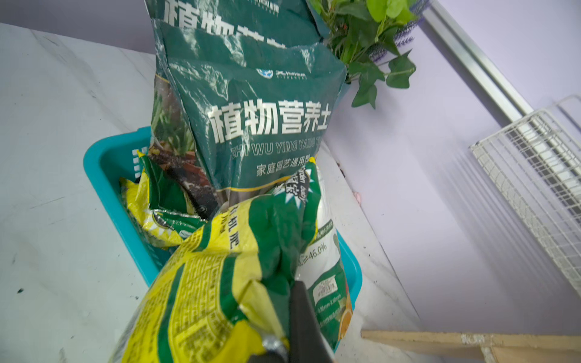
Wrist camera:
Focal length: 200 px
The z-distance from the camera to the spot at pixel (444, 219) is 469 millimeters.
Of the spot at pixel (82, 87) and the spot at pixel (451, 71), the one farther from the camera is the spot at pixel (451, 71).
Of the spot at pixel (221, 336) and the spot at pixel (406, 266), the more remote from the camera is the spot at pixel (406, 266).
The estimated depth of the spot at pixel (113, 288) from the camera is 251 millimeters.
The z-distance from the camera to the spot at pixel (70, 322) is 221 millimeters.
